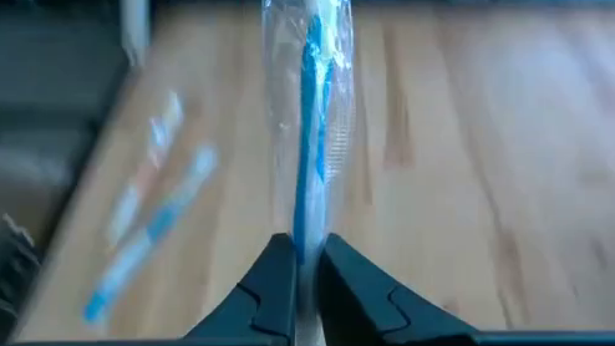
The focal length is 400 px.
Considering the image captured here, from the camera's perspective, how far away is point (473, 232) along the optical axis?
0.337 metres

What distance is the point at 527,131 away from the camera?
1.336 feet

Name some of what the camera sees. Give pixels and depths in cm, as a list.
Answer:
- wrapped brush [308,105]: 9.8 cm

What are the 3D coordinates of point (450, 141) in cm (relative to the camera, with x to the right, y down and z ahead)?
(13.5, -3.0, 39.9)

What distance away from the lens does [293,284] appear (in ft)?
0.248

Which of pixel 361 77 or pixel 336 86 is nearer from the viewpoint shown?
pixel 336 86

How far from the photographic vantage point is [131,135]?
404 mm

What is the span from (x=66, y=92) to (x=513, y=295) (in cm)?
48.9

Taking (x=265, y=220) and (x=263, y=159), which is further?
(x=263, y=159)

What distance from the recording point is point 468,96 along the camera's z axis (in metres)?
0.438

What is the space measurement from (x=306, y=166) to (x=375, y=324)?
1.74 inches

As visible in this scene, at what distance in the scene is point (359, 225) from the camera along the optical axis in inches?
13.38

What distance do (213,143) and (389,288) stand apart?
1.130 feet

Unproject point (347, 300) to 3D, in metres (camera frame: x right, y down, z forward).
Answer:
(0.007, 0.023, 0.072)

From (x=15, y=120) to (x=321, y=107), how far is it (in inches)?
18.15

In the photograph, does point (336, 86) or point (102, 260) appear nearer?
point (336, 86)

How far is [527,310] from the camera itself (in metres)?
0.297

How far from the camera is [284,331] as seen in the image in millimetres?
60
